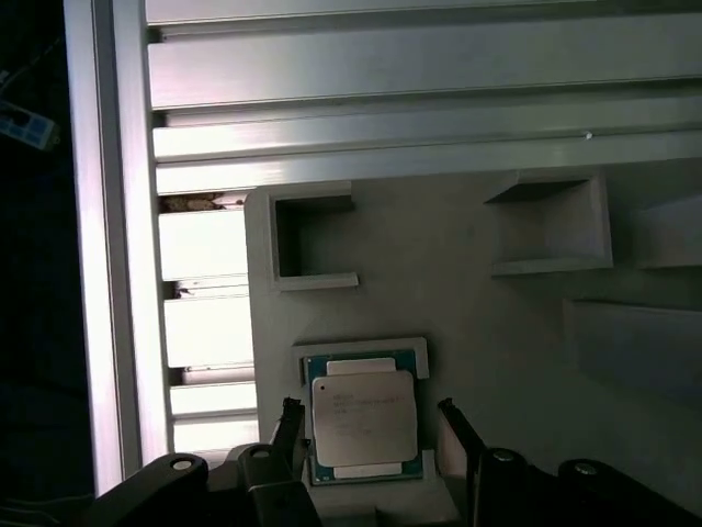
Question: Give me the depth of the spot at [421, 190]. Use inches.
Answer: 7.7 in

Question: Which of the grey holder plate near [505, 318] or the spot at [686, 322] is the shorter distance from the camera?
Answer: the spot at [686, 322]

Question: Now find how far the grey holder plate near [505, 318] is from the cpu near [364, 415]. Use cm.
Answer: 7.6 cm

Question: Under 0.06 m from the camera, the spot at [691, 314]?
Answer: nope

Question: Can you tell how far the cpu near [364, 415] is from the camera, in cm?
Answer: 17.9 cm

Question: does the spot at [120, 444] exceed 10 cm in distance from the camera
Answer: yep

